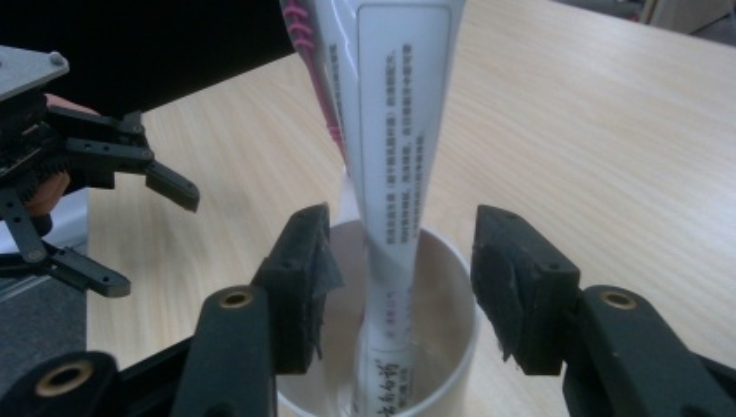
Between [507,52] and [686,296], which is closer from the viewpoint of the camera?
[686,296]

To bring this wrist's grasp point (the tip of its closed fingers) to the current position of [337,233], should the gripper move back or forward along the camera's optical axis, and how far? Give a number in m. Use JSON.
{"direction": "forward", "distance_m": 0.038}

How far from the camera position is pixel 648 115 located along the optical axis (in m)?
0.311

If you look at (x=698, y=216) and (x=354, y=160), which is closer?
(x=354, y=160)

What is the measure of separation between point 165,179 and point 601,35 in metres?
0.455

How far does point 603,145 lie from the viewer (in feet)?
0.971

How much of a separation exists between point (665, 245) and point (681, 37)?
0.288 metres

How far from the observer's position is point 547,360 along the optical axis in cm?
7.6

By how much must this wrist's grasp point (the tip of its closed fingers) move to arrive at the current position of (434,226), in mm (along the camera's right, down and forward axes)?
(39, 7, 154)

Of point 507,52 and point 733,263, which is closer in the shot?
point 733,263

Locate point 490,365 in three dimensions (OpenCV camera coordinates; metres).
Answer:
(0.065, 0.083, 0.198)

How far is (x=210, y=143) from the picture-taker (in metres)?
0.384

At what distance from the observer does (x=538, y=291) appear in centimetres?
7.1

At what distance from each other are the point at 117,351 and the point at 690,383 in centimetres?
28.5

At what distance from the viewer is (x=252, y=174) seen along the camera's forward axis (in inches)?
13.35

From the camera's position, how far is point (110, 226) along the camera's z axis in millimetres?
322

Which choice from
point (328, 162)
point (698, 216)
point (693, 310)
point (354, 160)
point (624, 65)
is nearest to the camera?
point (354, 160)

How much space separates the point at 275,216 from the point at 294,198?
22 mm

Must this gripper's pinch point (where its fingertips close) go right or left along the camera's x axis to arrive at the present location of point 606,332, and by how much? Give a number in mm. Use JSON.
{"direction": "right", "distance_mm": 29}

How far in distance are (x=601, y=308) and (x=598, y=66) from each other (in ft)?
1.280

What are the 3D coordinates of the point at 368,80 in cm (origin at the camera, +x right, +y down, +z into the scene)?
(0.0, -3.3, 9.9)

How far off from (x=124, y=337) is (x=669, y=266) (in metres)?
0.341

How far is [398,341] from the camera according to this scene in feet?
0.435

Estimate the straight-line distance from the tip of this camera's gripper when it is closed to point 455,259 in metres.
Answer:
0.037

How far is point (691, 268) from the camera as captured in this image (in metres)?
0.216

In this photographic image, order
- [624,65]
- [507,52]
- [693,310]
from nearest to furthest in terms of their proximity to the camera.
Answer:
[693,310] → [624,65] → [507,52]

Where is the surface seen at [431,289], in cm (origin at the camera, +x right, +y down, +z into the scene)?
(2.6, 3.3, 15.3)
